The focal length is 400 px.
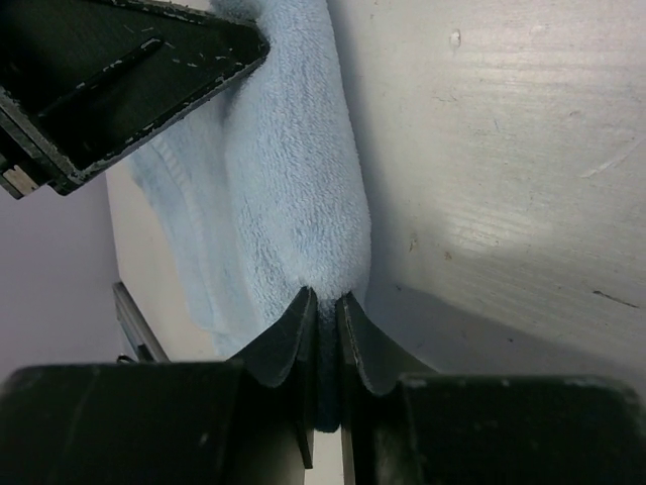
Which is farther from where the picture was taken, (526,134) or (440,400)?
(526,134)

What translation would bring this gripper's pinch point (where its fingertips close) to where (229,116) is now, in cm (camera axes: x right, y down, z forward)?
(-4.2, -7.4, 2.0)

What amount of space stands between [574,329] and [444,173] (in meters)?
0.060

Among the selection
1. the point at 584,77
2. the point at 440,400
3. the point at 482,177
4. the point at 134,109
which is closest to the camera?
the point at 440,400

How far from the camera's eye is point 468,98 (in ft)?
0.389

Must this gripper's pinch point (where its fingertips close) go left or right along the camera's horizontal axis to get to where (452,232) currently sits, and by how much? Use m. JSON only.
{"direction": "right", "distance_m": 0.042}

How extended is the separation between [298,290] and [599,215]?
0.315 feet

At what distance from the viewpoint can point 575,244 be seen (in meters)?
0.101

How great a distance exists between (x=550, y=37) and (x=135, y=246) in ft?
1.839

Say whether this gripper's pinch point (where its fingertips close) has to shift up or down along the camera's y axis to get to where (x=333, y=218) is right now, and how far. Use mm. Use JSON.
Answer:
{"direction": "up", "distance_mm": 29}

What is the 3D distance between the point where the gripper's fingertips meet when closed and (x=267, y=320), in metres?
0.029

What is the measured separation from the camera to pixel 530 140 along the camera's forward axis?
0.106 metres

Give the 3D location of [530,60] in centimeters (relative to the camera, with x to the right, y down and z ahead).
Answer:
(5.2, -4.9, 10.3)

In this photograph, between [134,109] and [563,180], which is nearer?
[563,180]

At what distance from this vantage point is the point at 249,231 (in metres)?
0.160

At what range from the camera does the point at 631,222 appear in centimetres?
9.1

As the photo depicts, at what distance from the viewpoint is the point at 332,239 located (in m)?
0.140

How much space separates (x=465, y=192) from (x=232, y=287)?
0.176 meters

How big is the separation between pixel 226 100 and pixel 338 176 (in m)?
0.067

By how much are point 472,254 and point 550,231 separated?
1.00 inches

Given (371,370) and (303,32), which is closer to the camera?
(371,370)

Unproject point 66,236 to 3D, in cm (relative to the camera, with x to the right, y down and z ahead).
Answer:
(-44.3, -2.0, 65.7)

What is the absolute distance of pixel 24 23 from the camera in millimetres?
126

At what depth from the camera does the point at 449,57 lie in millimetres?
121

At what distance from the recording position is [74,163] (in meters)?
0.135

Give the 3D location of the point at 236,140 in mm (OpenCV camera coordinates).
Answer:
(-39, -44, 162)

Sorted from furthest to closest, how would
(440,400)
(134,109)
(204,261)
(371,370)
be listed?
1. (204,261)
2. (134,109)
3. (371,370)
4. (440,400)
